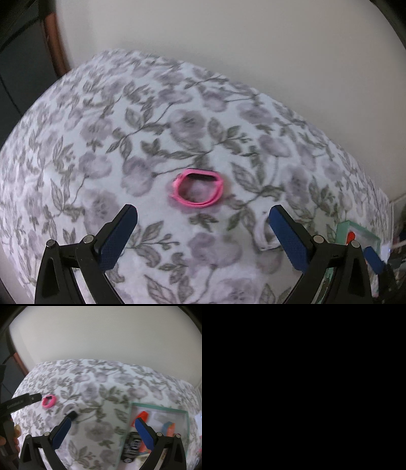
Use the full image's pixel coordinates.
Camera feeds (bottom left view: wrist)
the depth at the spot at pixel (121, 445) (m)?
Depth: 0.132m.
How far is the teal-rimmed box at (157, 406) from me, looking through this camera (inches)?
Approximately 6.7in.
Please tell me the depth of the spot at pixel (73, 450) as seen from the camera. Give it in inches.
Looks like 6.1in.
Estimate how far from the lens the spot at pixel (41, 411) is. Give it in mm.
Somewhere near 227mm.
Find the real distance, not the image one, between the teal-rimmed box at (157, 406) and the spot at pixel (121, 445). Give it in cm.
Roughly 13.7cm in a straight line.
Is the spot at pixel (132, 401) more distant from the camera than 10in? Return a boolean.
False
